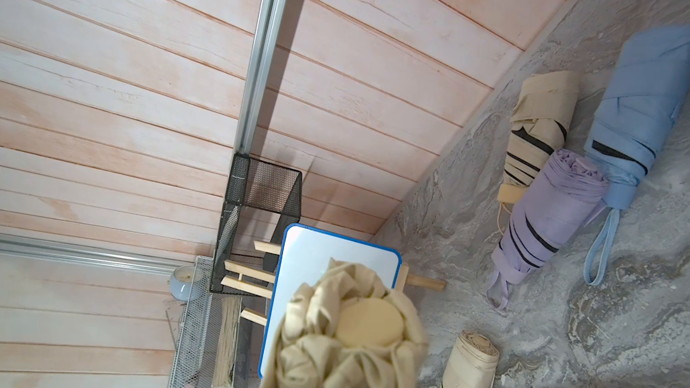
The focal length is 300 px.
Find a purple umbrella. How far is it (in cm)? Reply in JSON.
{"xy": [568, 187], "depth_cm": 31.2}
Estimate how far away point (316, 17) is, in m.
0.437
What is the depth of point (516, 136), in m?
0.408
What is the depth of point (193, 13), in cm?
43.6
